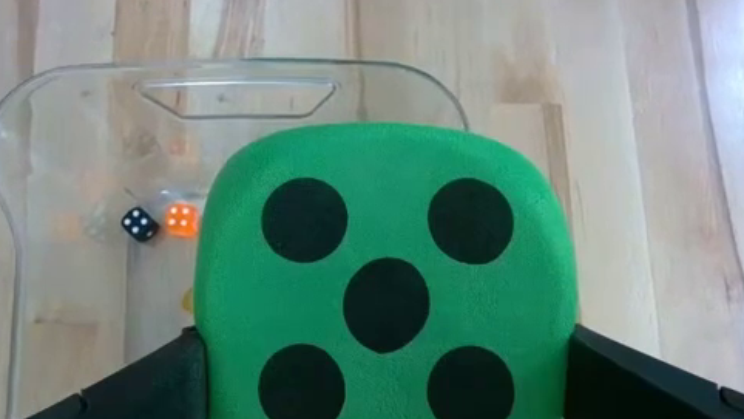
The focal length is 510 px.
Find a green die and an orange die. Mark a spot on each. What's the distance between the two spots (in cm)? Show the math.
Green die: pixel (386, 282), depth ≈ 9.8 cm
Orange die: pixel (181, 215), depth ≈ 27.4 cm
Difference in the image plane ≈ 10.3 cm
Depth difference = 27.4 - 9.8 = 17.6 cm
Straight-line distance = √(difference in the image plane² + depth difference²) = √(10.3² + 17.6²) = 20.4 cm
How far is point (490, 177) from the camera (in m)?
0.100
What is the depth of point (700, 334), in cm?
28.1
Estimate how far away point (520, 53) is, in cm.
30.2
